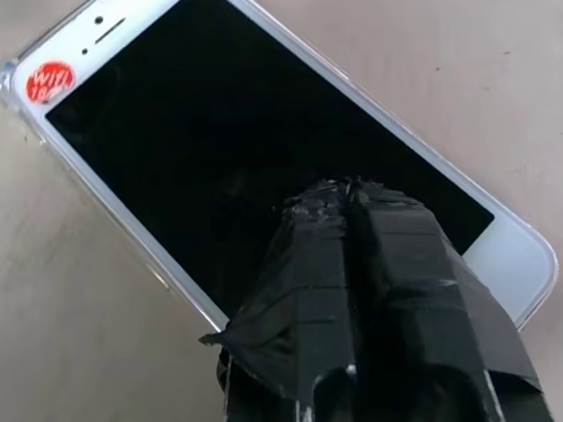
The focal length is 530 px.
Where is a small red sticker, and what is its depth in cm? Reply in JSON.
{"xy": [51, 81], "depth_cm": 12.1}
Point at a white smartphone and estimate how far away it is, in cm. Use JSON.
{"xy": [268, 172], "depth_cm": 11.2}
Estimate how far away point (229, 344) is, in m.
0.060
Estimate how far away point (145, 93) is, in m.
0.119
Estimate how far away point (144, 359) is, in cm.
10.3
